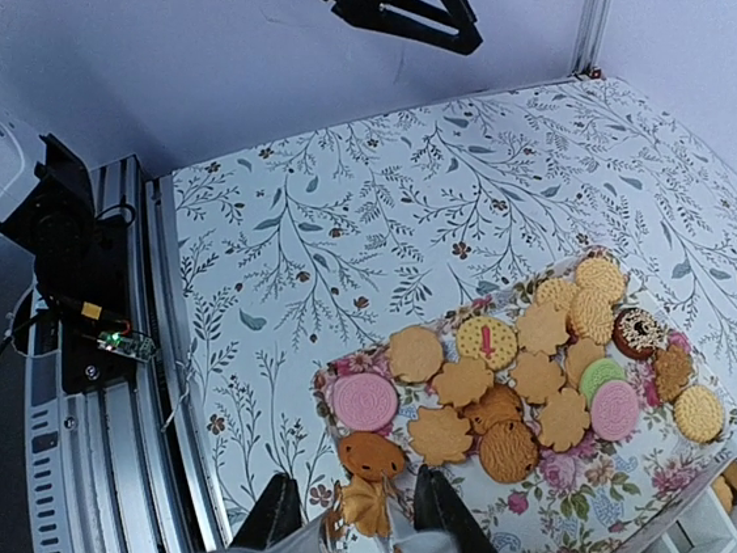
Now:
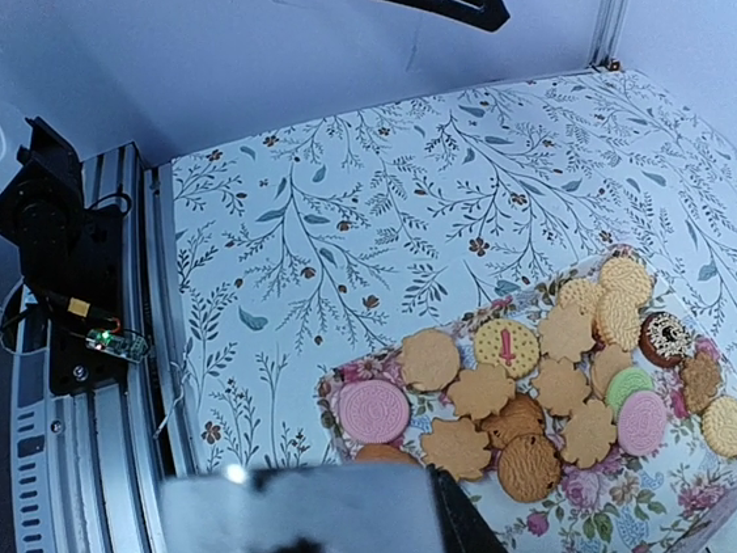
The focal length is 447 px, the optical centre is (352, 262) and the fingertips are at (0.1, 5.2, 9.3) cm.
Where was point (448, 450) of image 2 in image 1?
[433, 435]
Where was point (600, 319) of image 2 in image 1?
[573, 315]
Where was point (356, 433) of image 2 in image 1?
[349, 421]
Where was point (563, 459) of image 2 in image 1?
[540, 443]
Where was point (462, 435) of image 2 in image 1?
[446, 422]
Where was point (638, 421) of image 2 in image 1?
[610, 408]
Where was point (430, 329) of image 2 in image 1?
[415, 326]
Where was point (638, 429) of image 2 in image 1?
[610, 415]
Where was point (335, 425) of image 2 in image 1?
[330, 414]
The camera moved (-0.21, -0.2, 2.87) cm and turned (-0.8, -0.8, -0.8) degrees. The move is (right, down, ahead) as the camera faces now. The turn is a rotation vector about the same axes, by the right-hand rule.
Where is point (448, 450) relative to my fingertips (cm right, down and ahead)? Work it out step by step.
Same point in image 1: (433, 435)
Lens distortion: too large to triangulate
Depth ≈ 24.4 cm
Right of the camera ≈ 5.7 cm
Down from the camera ≈ 11.0 cm
From the fingertips = (right, down, depth) − fingertips = (5.7, 11.0, 24.4) − (0.1, 5.2, 9.3) = (5.6, 5.8, 15.1) cm
Between the fingers? no
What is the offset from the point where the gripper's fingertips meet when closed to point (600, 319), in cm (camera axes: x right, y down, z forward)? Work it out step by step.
Same point in image 1: (573, 315)
Lens distortion: too large to triangulate
Depth ≈ 28.2 cm
Right of the camera ≈ 17.6 cm
Down from the camera ≈ 4.0 cm
From the fingertips = (right, down, depth) − fingertips = (17.6, 4.0, 28.2) − (0.1, 5.2, 9.3) = (17.5, -1.2, 18.9) cm
Between the fingers? no
